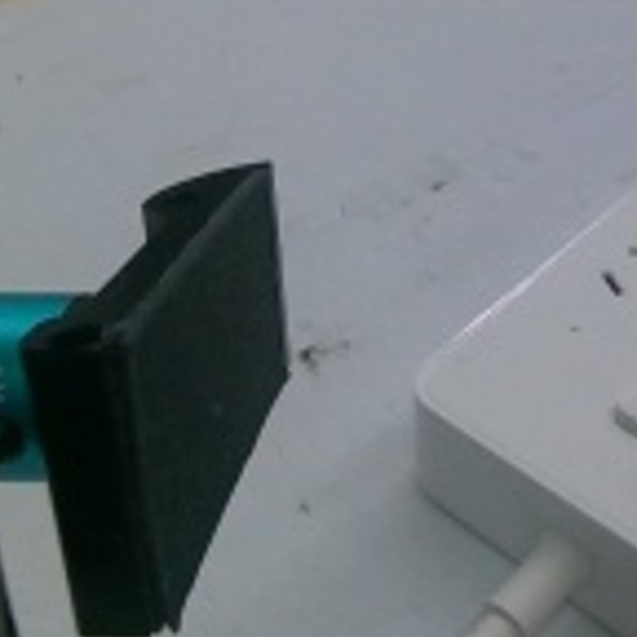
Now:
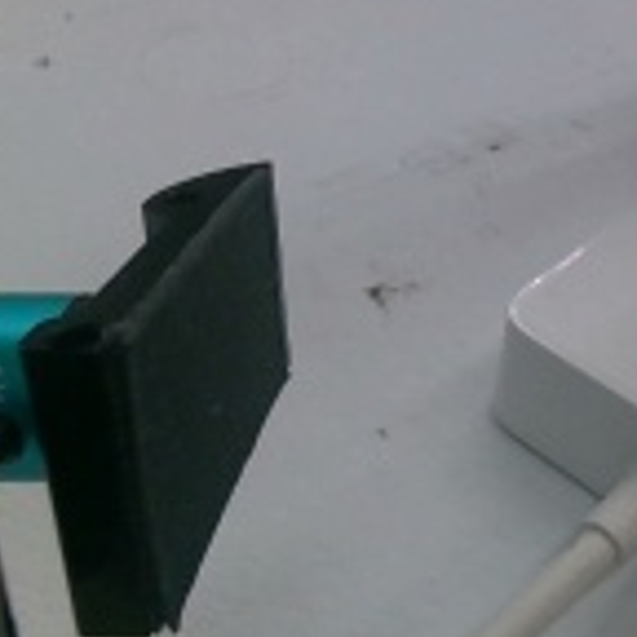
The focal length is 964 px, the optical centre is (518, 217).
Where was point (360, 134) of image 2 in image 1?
[302, 182]
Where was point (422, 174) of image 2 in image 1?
[362, 221]
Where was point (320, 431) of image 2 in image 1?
[243, 509]
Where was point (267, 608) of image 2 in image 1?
out of view
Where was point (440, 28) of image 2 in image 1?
[390, 59]
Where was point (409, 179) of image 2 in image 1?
[348, 227]
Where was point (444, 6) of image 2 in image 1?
[396, 34]
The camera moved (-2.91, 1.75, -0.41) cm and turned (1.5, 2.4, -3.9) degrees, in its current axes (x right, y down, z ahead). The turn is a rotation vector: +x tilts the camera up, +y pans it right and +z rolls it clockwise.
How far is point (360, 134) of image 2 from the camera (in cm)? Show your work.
Same point in image 1: (302, 182)
Lens distortion: small
With the camera's turn undone = (302, 182) rotated by (-1.5, -2.4, 3.9) degrees = (261, 191)
Parallax in x = 261 - 360 = -99 px
Pixels from centre = 261 - 518 = -257 px
Depth = (focal length * move right - pixels from centre * move ahead) / parallax = (964 * (-2.91) - (-257) * (-0.41)) / (-99) = (-2805.24 - 105.37) / (-99) = -2910.61 / (-99) = 29.4 cm
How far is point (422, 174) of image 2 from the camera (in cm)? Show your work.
Same point in image 1: (362, 221)
Lens distortion: small
With the camera's turn undone = (362, 221) rotated by (-1.5, -2.4, 3.9) degrees = (319, 234)
Parallax in x = 319 - 422 = -103 px
Pixels from centre = 319 - 518 = -199 px
Depth = (focal length * move right - pixels from centre * move ahead) / parallax = (964 * (-2.91) - (-199) * (-0.41)) / (-103) = (-2805.24 - 81.59) / (-103) = -2886.83 / (-103) = 28.0 cm
